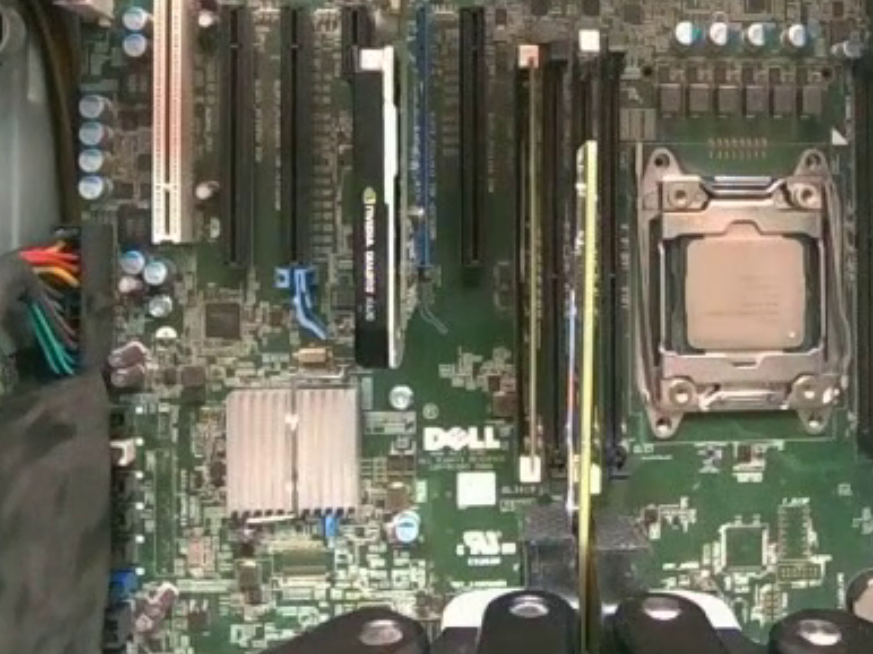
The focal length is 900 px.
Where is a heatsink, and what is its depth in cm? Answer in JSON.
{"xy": [288, 449], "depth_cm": 30.2}
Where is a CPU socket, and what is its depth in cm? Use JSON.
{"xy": [740, 284], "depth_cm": 31.7}
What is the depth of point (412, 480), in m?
0.315
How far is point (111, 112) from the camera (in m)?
0.306
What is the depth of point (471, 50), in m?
0.313
